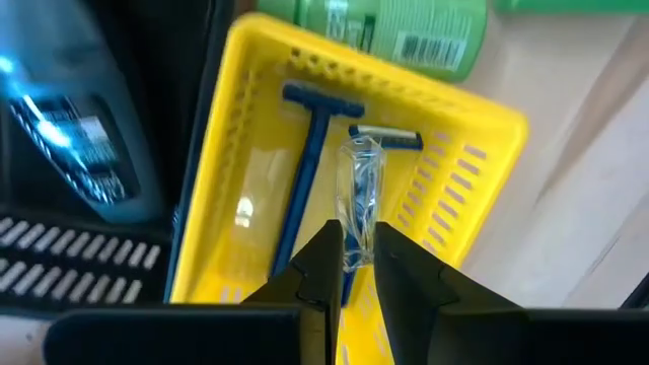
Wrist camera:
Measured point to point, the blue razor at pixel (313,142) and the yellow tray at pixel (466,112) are 72mm apart.
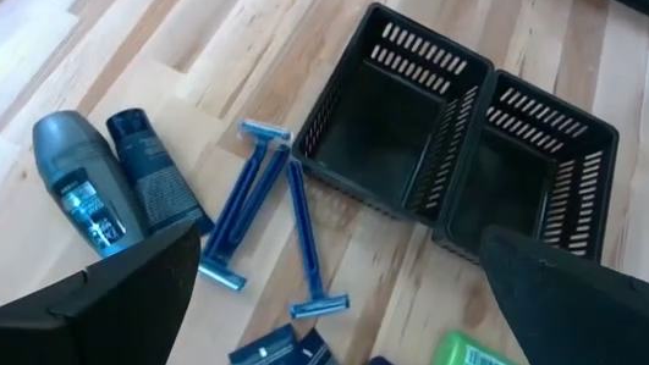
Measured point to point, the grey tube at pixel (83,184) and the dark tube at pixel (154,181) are 43mm apart.
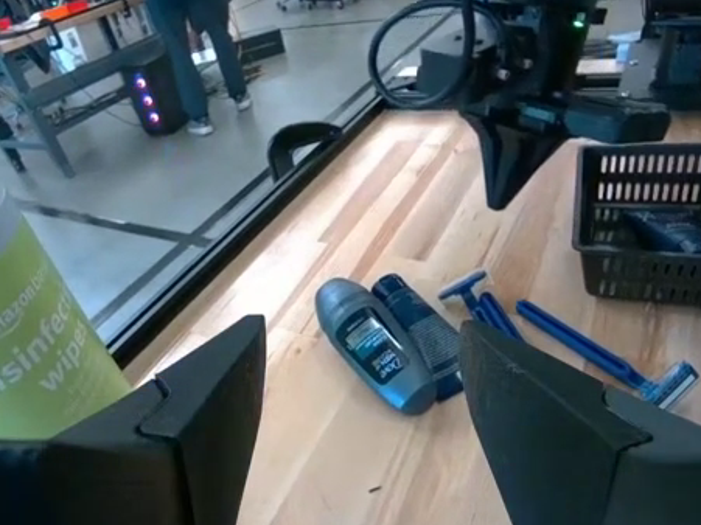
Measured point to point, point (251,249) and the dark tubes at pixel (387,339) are 224mm apart.
